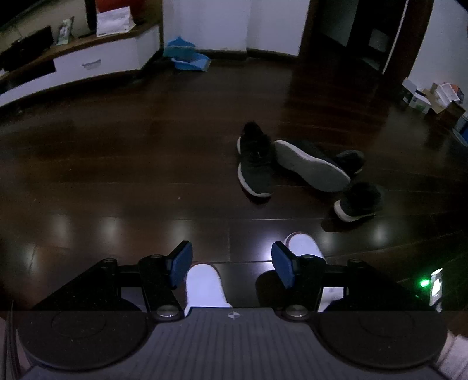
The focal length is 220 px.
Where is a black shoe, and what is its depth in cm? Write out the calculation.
Pixel: (254, 144)
Edges: (240, 159), (271, 159)
Apparent span = 271 - 240 = 31 px
True span ≈ 9.5 cm
Depth = focal length · true span / apparent span = 220 · 9.5 / 31 = 67.4 cm
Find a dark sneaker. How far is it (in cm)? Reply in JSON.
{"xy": [363, 199], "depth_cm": 56.4}
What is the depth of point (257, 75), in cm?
117.2
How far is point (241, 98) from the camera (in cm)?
96.7
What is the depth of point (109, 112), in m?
0.855
